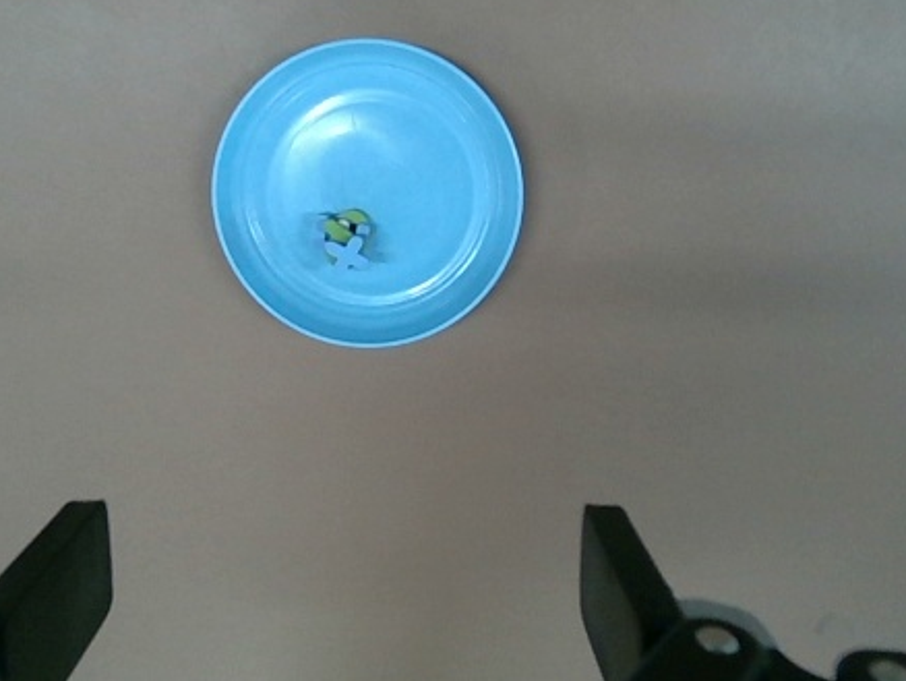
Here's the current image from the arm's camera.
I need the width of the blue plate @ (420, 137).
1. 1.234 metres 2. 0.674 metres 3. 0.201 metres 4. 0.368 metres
3
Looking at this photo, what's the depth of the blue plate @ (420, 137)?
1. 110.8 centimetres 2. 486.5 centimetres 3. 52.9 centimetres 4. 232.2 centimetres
3
